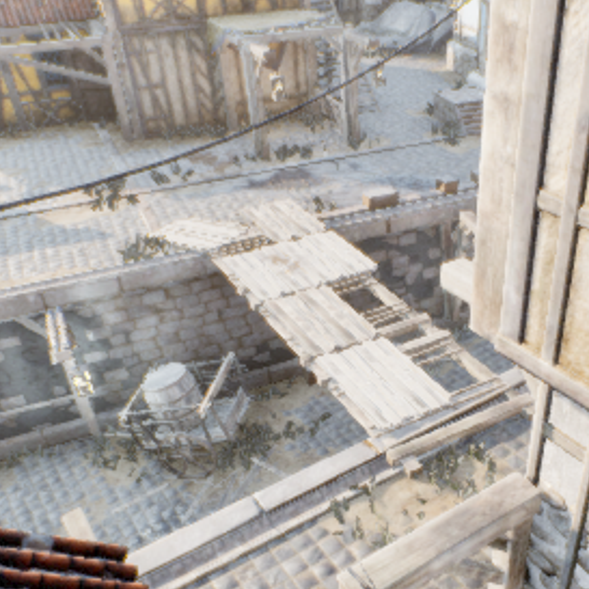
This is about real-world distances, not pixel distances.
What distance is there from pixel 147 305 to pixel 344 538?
8.46 metres

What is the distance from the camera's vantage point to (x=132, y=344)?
15273 mm

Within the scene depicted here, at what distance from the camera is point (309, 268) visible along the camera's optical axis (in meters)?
13.6

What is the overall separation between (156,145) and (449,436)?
15.5m

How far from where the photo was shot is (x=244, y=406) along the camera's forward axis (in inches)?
556

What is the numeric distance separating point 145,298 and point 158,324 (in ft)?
2.06

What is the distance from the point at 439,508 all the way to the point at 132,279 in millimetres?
8664

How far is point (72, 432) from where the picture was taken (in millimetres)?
15167

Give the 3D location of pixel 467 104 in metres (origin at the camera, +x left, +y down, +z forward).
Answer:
(-5.33, -5.59, 21.31)

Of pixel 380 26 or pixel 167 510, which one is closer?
pixel 167 510

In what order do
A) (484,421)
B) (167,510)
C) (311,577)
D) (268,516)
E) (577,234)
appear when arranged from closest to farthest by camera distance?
1. (577,234)
2. (311,577)
3. (268,516)
4. (484,421)
5. (167,510)

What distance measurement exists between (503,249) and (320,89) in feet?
67.8

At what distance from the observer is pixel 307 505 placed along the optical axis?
8.46 meters

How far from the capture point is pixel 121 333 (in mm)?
15141

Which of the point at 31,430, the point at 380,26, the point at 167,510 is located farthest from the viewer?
the point at 380,26

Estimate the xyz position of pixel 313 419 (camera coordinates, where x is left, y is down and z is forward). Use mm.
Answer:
(-484, 2829, 15095)

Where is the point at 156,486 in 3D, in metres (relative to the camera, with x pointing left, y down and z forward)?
(2.68, 3.88, 13.76)

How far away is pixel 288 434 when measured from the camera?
14.6 m

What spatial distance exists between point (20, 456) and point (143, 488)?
9.80ft

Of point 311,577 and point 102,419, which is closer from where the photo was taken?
point 311,577

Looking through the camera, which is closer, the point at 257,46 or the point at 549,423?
the point at 549,423

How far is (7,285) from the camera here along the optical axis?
14586 mm

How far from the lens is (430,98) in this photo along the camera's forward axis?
24774 millimetres
